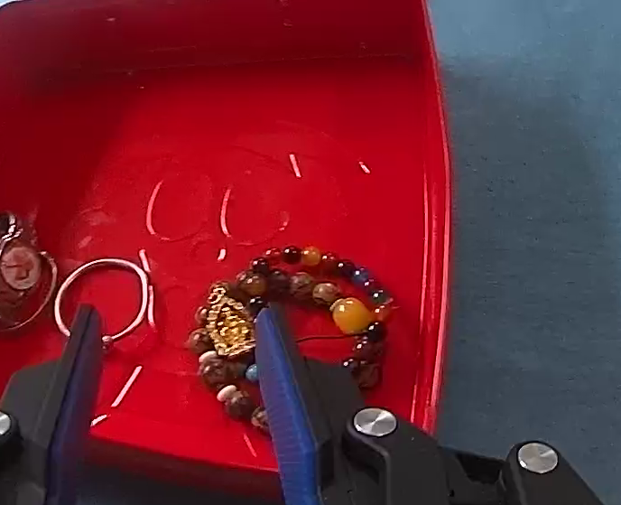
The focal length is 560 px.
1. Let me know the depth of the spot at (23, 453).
~7.3 cm.
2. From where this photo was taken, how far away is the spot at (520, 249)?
~22.7 cm.
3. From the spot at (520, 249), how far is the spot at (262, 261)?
~11.0 cm.
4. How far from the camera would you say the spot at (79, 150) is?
~28.9 cm.
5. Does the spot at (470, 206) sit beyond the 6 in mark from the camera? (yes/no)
Yes.
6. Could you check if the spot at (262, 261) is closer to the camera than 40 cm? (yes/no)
Yes.
